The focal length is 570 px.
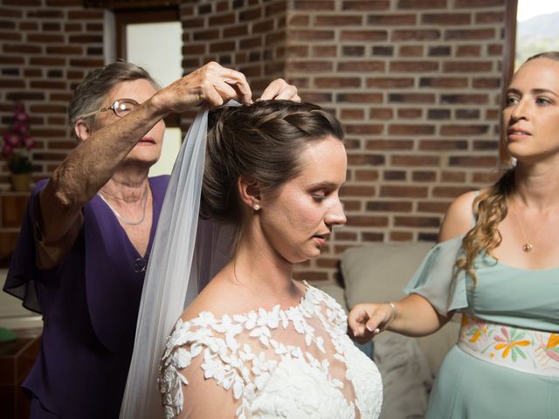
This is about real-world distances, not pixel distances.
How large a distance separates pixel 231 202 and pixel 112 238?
0.47 metres

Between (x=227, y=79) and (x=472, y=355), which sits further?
(x=472, y=355)

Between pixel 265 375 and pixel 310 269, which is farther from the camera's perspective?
pixel 310 269

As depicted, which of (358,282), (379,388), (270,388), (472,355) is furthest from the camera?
(358,282)

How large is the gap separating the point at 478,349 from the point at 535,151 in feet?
1.99

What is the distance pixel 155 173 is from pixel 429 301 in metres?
2.48

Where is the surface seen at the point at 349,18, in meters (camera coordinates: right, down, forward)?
(0.40, -1.10, 3.26)

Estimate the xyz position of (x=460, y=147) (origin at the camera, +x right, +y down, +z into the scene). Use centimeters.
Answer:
(105, -36, 330)

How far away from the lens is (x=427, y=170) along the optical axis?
3336mm

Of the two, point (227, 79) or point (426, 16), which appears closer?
point (227, 79)

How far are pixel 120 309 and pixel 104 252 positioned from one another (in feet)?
0.57

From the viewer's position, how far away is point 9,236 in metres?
3.95

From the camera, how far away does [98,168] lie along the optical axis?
130 cm

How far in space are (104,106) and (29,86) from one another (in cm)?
290

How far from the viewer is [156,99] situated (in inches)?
48.8

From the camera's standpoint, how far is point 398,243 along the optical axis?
3316 millimetres

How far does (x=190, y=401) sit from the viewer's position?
1.11m

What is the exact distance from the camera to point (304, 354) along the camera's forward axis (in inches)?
50.7

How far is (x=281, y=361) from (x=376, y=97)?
238 cm

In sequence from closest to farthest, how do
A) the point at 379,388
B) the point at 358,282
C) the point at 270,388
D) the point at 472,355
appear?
the point at 270,388
the point at 379,388
the point at 472,355
the point at 358,282

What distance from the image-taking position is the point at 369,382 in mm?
1381

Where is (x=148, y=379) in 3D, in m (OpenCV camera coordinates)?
(-0.31, 0.40, 1.34)

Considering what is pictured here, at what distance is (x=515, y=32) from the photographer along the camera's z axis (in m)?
3.25
